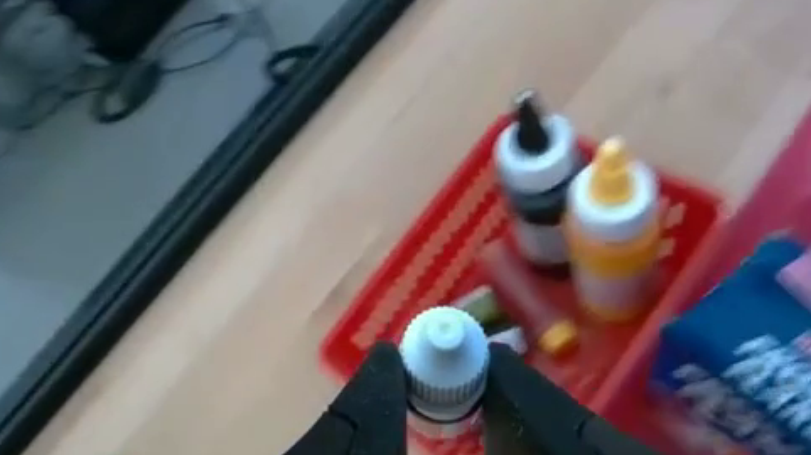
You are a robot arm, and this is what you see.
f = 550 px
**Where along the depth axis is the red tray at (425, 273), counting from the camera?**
around 27.3 cm

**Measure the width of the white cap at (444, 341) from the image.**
around 1.4 cm

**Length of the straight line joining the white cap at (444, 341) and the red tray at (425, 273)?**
around 18.5 cm

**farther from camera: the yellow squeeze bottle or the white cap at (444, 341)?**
the yellow squeeze bottle

